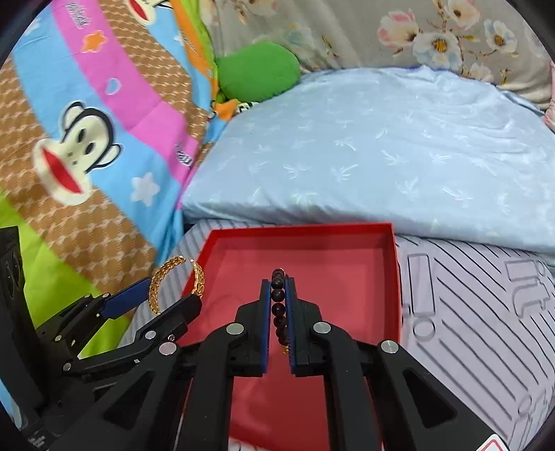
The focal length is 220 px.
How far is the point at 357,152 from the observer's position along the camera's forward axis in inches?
13.37

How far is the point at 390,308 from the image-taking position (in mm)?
187

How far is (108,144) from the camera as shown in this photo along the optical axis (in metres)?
0.31

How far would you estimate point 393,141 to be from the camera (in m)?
0.34

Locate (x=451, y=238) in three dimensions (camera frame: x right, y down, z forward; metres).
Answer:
(0.222, 0.014, 0.212)

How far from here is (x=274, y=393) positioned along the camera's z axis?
6.93 inches

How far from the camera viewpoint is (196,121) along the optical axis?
0.50 metres

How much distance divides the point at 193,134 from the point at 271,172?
26.0 centimetres

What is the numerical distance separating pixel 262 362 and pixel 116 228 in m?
0.36

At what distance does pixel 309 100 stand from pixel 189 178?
42.4cm

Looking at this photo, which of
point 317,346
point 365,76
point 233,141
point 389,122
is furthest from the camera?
point 365,76

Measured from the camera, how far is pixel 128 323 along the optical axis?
295 mm

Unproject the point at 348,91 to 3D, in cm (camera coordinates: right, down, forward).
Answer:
(22.1, -42.0, 56.3)

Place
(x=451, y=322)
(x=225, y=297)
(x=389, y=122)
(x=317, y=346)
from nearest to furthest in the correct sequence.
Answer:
(x=317, y=346)
(x=451, y=322)
(x=225, y=297)
(x=389, y=122)

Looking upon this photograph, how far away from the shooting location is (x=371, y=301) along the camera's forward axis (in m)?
0.21

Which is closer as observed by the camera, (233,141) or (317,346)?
(317,346)

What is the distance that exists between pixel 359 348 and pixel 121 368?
10.3 cm

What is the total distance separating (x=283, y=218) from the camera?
32.0cm

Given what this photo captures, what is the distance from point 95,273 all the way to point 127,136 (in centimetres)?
27.8

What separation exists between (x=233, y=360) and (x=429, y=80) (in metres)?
0.92

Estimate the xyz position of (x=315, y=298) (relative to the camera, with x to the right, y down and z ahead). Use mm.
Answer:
(43, 83, 238)

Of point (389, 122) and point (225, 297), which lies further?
point (389, 122)

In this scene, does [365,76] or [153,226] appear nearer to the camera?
[153,226]
